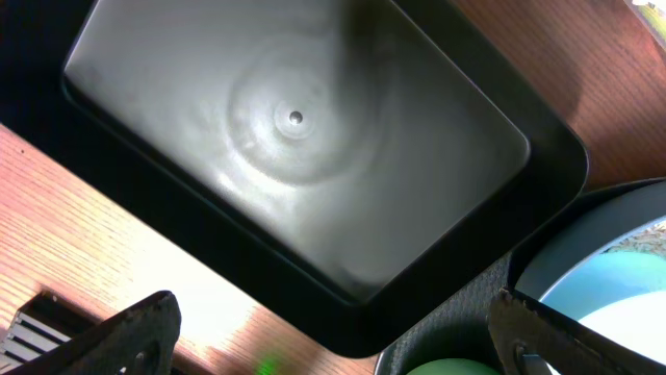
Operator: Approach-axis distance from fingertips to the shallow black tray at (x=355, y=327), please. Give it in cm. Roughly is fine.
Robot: Something like 10 centimeters.
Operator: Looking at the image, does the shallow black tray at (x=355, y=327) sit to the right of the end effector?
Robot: yes
